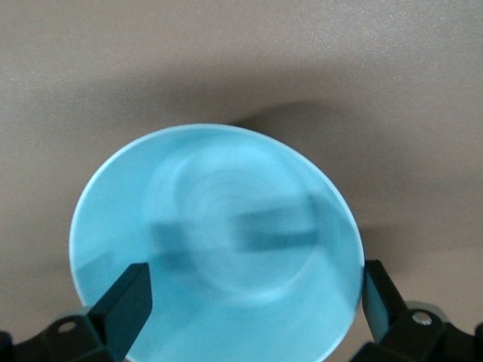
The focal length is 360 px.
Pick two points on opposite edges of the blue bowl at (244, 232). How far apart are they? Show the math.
True size ≈ 12.1 cm
Edges: (70, 243), (360, 243)
Size in pixels = 360 - 70 = 290 px
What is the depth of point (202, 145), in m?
0.173
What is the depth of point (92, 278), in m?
0.156
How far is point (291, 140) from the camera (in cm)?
17.6
